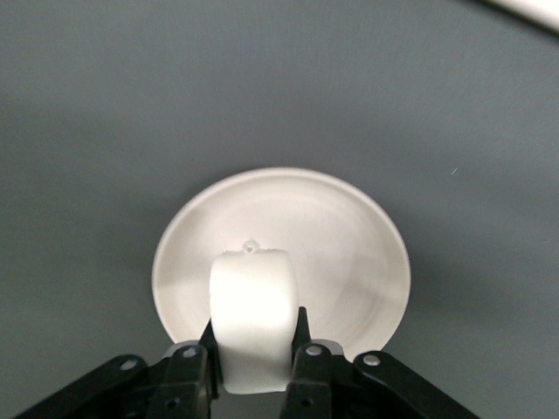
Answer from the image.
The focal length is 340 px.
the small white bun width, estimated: 0.033 m
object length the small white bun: 0.056 m
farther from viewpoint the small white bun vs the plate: The plate
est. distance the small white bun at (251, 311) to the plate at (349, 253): 0.157 m
